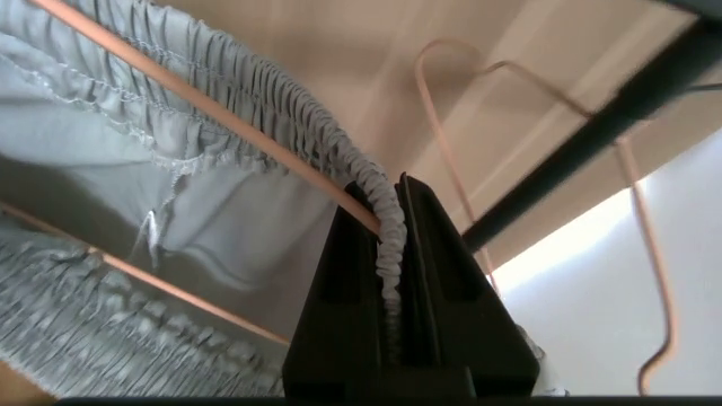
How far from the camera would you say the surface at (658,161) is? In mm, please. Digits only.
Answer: 766
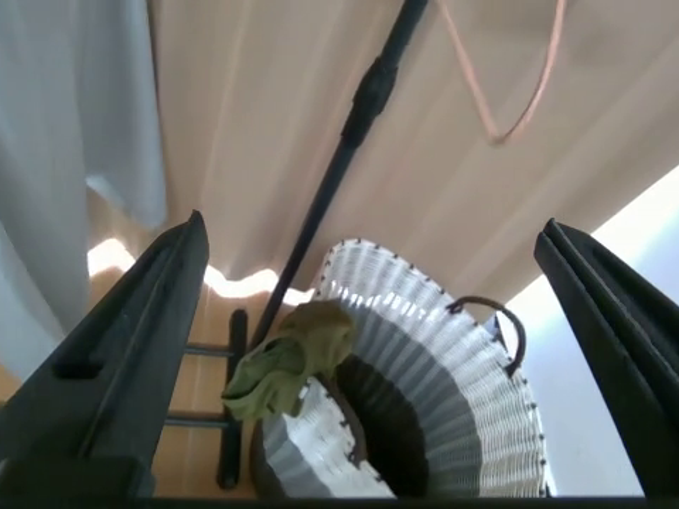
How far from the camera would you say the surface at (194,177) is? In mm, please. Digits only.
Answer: 879
